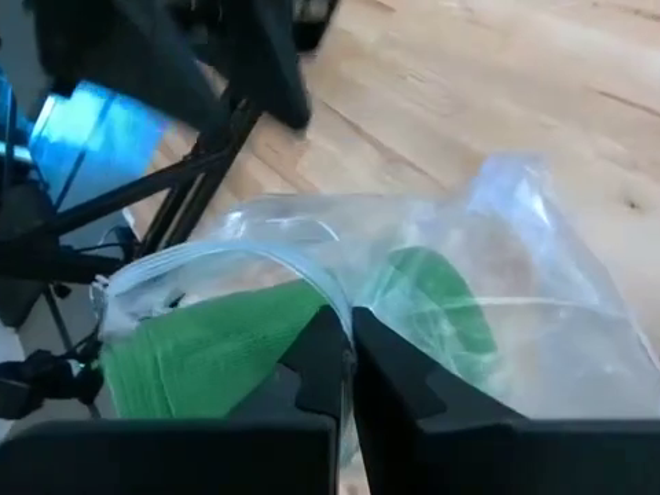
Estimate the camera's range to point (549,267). 376 millimeters
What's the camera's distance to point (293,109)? 147 millimeters
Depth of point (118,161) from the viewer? 2364 millimeters
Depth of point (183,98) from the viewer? 128 millimeters
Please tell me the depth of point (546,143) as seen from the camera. 400 millimeters
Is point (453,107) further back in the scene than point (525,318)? yes
